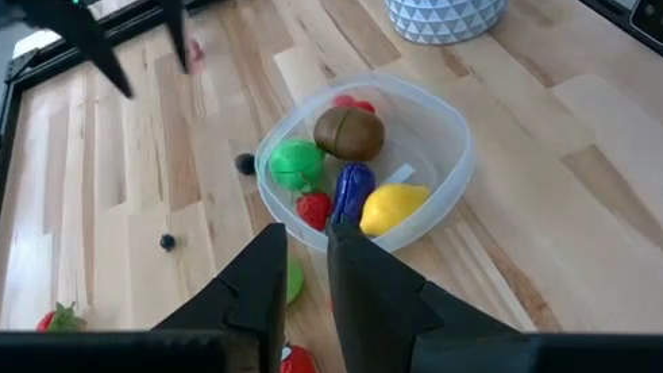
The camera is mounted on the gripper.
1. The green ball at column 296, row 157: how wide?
Around 4.8 cm, I'd say.
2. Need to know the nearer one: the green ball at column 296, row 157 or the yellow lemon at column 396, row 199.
The nearer one is the yellow lemon.
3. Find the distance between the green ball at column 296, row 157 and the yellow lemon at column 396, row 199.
Just about 9.7 cm.
